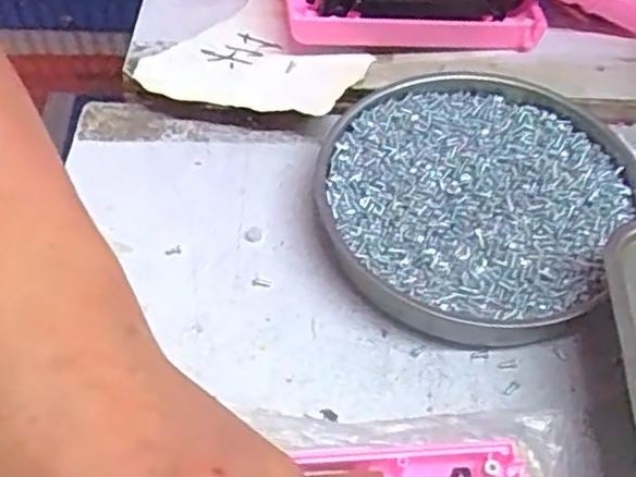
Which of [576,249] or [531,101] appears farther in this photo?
[531,101]

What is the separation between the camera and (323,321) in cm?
29.6

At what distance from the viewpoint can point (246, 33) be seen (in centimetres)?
37.9

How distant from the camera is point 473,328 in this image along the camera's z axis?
0.290 metres

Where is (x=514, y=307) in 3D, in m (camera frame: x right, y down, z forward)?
(0.077, 0.027, 0.292)

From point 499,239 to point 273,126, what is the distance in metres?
0.123

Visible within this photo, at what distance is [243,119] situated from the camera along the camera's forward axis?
363 mm

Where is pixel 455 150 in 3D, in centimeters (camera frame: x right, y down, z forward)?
(6.3, -4.0, 33.8)

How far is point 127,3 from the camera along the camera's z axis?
1.211m

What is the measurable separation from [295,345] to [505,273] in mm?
89

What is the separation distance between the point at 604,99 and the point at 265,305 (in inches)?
7.82

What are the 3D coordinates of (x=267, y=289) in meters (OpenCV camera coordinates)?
(-0.021, 0.021, 0.306)

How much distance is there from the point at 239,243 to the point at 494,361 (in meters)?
0.118

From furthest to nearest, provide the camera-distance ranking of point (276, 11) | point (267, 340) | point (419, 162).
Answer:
point (276, 11) > point (419, 162) > point (267, 340)

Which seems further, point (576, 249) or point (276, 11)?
point (276, 11)

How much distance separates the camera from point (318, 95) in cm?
34.7

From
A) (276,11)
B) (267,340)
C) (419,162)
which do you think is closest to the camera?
(267,340)

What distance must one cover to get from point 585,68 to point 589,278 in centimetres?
14.1

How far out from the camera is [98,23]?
1.262 m

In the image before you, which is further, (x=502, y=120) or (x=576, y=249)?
(x=502, y=120)

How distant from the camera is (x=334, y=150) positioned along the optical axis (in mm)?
326

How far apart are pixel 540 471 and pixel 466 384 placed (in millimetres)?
58

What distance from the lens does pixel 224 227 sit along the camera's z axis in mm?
324
